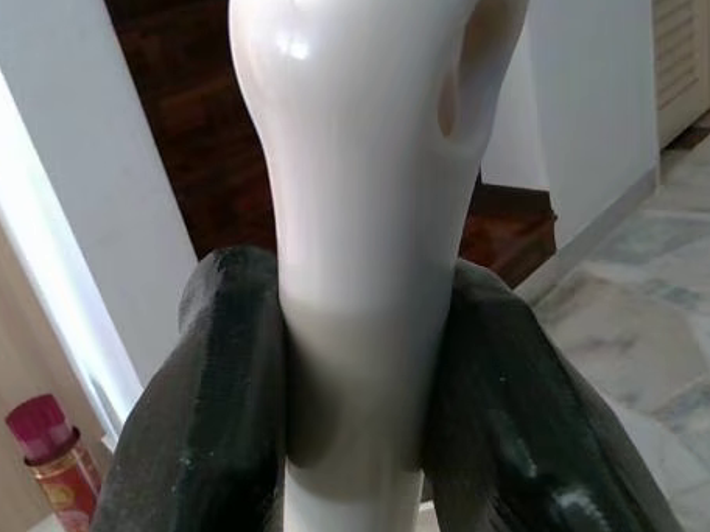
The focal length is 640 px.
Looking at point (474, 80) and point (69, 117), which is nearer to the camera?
point (474, 80)

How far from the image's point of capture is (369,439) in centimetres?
7.9

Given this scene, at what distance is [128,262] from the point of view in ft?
2.715

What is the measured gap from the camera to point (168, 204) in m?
0.849

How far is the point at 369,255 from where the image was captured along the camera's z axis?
66 mm

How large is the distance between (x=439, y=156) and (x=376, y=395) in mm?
29

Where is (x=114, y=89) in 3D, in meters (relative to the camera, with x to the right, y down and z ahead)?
(-0.306, -0.225, 0.776)

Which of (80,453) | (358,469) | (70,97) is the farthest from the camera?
(80,453)

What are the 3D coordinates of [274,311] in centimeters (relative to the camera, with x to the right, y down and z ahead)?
(-0.9, 0.5, 6.9)

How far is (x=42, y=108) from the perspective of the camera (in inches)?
28.56

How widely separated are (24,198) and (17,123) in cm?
15.5

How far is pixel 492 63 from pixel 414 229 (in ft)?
0.064

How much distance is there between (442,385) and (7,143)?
0.849 meters

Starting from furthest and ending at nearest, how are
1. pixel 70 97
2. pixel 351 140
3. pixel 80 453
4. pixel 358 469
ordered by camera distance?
pixel 80 453
pixel 70 97
pixel 358 469
pixel 351 140

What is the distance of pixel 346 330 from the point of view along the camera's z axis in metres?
0.071

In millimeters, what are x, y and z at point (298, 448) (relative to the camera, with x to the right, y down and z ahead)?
(-7, 23, 80)

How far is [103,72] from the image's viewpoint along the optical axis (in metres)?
0.764

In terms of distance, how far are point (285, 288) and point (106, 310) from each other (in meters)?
0.814

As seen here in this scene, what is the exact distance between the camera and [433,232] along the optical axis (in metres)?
0.067

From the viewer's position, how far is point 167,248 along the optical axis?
0.859 metres

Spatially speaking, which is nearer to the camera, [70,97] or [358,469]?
[358,469]

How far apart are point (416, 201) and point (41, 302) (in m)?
1.203
